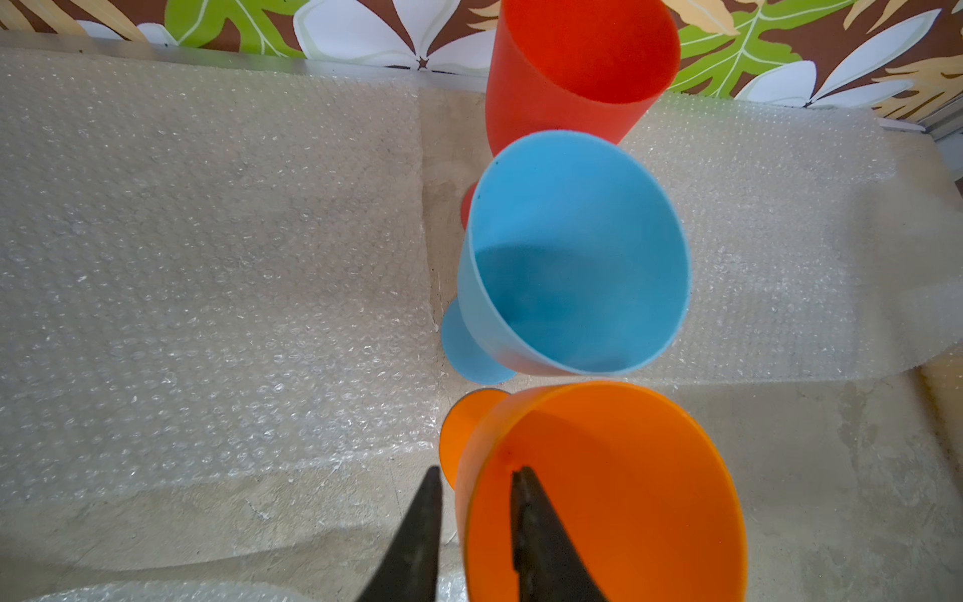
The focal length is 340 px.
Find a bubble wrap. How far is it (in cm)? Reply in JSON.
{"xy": [218, 327], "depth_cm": 23.8}
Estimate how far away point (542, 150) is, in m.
0.13
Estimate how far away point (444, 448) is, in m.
0.24
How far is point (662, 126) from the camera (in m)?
0.37
